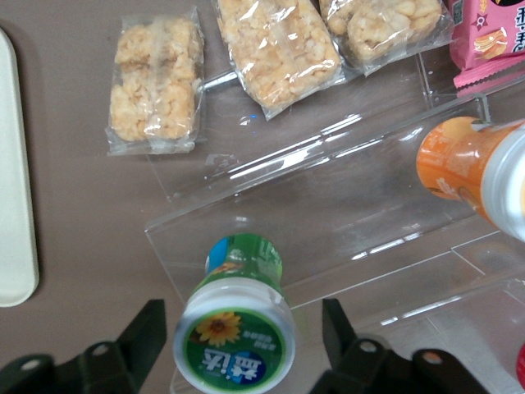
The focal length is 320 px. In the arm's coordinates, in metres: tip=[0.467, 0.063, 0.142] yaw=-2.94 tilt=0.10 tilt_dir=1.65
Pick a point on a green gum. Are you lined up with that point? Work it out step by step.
Green gum: pixel (236, 328)
Going straight down, the gripper lands at: (246, 306)
Offset right in the picture ~ -0.003 m
Offset up in the picture ~ 0.002 m
Picture right, in the arm's axes = (cos(yaw), sin(yaw)) = (cos(-2.94), sin(-2.94)) = (-0.980, -0.200)
Picture up, in the arm's axes = (-sin(yaw), cos(yaw)) = (0.200, -0.980)
Move = offset right * picture right + offset up * picture up = -0.003 * (-0.980, -0.200) + 0.002 * (0.200, -0.980) = (0.003, -0.001) m
New position = tip + move = (0.467, 0.063) + (0.003, -0.001) = (0.470, 0.062) m
Distance to move = sqrt(0.003**2 + (-0.001)**2) = 0.003 m
Lined up (within 0.02 m)? 0.003 < 0.02, so yes
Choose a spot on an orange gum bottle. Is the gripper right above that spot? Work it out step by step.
Orange gum bottle: pixel (476, 164)
Going straight down, the gripper lands at: (246, 306)
Offset right in the picture ~ 0.107 m
Offset up in the picture ~ 0.067 m
Picture right, in the arm's axes = (cos(yaw), sin(yaw)) = (cos(-2.94), sin(-2.94)) = (-0.980, -0.200)
Picture up, in the arm's axes = (-sin(yaw), cos(yaw)) = (0.200, -0.980)
Move = offset right * picture right + offset up * picture up = 0.107 * (-0.980, -0.200) + 0.067 * (0.200, -0.980) = (-0.091, -0.087) m
New position = tip + move = (0.467, 0.063) + (-0.091, -0.087) = (0.376, -0.024) m
Distance to move = sqrt((-0.091)**2 + (-0.087)**2) = 0.126 m
Lined up (within 0.02 m)? 0.126 >= 0.02, so no
